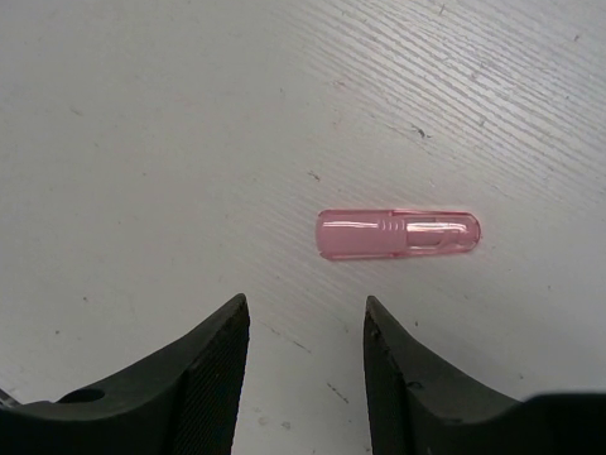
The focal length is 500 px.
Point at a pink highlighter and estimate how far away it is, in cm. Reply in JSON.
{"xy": [349, 234], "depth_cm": 26.5}
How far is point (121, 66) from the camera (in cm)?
29.7
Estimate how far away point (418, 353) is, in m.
0.099
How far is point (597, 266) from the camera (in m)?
0.245
